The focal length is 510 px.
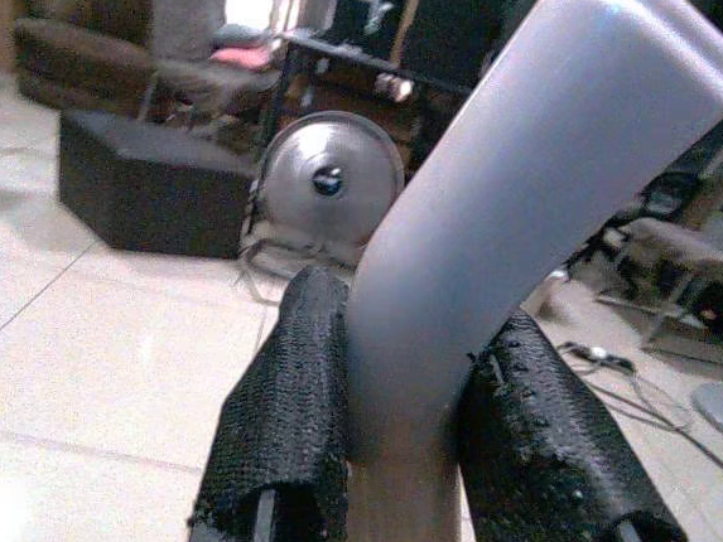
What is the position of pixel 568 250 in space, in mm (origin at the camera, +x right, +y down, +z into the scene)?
(27, -3, 67)

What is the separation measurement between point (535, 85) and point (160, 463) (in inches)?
36.83

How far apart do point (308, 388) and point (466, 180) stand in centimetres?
3.2

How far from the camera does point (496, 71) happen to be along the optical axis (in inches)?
2.61

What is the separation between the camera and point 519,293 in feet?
0.222

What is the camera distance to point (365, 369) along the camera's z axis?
74mm

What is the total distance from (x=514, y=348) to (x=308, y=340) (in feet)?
0.093

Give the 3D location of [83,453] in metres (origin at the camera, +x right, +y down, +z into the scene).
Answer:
(-0.454, 0.298, 0.829)

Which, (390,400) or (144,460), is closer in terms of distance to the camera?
(390,400)

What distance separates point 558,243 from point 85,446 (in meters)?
0.959

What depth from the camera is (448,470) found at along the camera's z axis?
0.258 ft

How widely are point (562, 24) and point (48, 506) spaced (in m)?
0.917

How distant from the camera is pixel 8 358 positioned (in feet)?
3.093

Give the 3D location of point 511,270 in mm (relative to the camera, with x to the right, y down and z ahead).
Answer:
(19, 0, 65)

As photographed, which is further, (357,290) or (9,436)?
(9,436)

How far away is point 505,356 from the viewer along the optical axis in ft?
0.231

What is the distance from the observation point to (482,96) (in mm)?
66

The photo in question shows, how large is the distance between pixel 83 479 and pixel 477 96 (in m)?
0.922

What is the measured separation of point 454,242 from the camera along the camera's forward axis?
65 millimetres

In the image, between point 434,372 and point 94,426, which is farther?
point 94,426

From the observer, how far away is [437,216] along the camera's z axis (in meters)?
0.066
